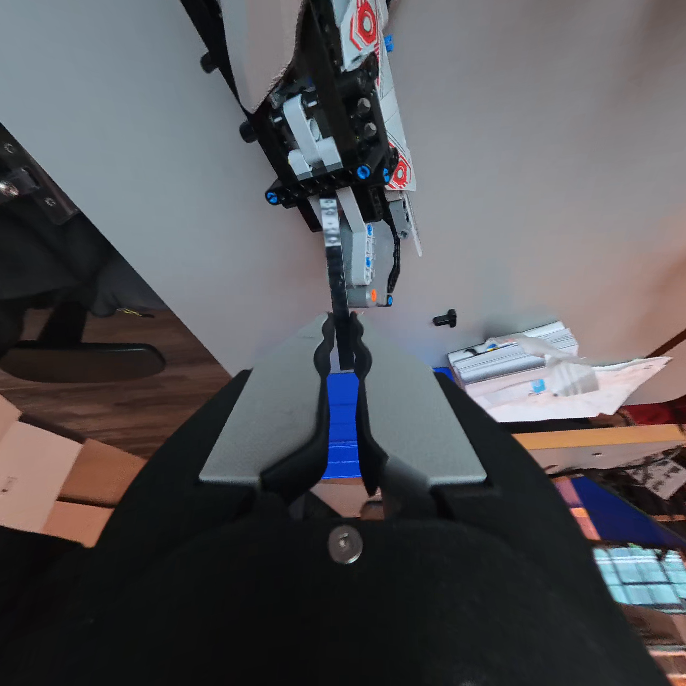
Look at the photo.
Seen from the camera, point (379, 339) lies at a depth of 11.3 centimetres.
Weighing point (357, 189) against point (652, 467) for camera distance, the nearer is point (357, 189).
Looking through the camera, point (586, 274) is about 27.4 centimetres away.
Point (99, 413) has a depth from the camera of 222.7 centimetres.
The direct distance between point (61, 379) and point (586, 274) works out to 71.4 centimetres.
From the look of it, point (639, 141) is 18.2 centimetres from the camera.
The image puts point (61, 379) at a depth of 46.4 centimetres.
The real-world distance between point (379, 339) and point (99, 413) is approximately 288.1 centimetres.
